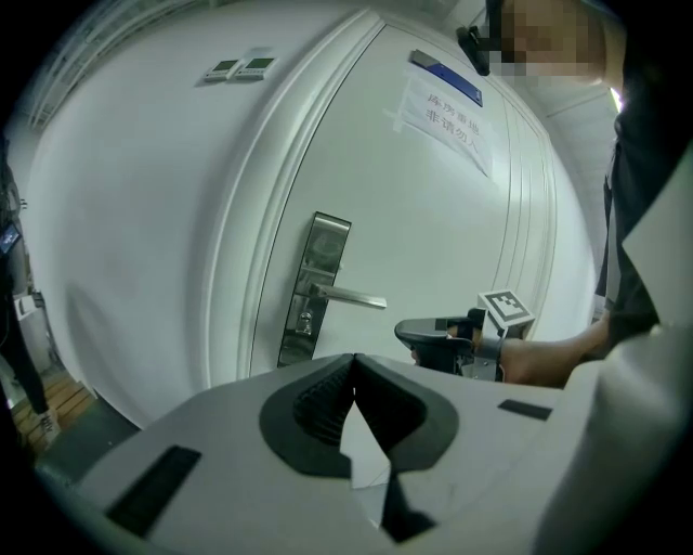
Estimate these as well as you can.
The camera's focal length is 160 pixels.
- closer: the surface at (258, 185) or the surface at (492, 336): surface at (492, 336)
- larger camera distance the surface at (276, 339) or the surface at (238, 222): surface at (276, 339)
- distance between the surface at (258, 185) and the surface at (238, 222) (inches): 3.1
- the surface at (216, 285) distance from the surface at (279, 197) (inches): 8.5
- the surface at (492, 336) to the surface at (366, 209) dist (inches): 12.1
